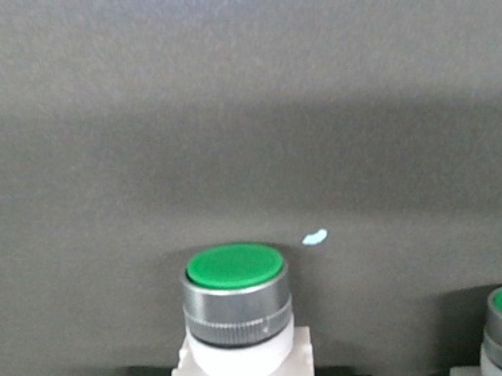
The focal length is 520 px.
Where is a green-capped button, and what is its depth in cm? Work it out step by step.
Position in the image: (238, 266)
Edges: (187, 266), (282, 266)
Size in the image = 282 - 187 = 95 px
Physical size ≈ 2.3 cm
Depth = focal length * physical size / size in the image = 520 * 2.3 / 95 = 12.6 cm
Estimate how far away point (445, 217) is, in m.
0.137
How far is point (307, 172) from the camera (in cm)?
13.4
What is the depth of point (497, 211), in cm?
13.6
